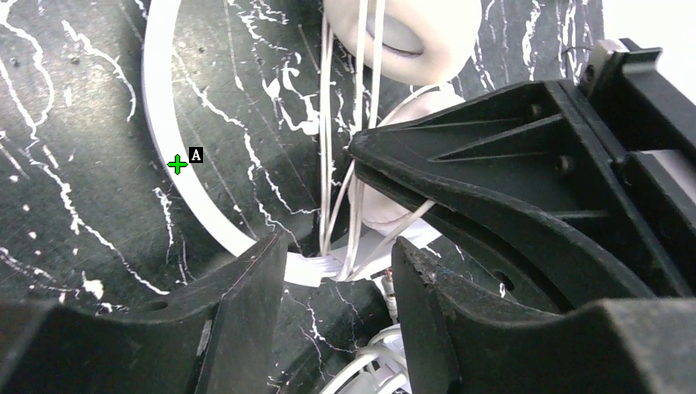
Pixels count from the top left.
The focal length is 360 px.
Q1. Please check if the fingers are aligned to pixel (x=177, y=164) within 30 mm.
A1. no

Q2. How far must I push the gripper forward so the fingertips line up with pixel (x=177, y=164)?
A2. Pixel (x=177, y=164) is 28 mm ahead.

